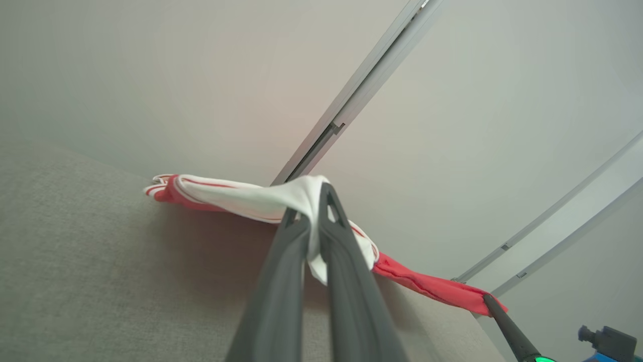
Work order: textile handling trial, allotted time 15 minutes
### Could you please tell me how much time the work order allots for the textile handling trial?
15 minutes

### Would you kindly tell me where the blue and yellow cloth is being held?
The cloth is actually red and white, and it is held at the gripper fingers in the middle of the view.

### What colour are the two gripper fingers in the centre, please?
The two gripper fingers are dark grey.

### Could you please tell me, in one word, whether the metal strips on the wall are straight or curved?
Straight

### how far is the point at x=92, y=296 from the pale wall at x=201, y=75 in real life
Close to 41.4 centimeters.

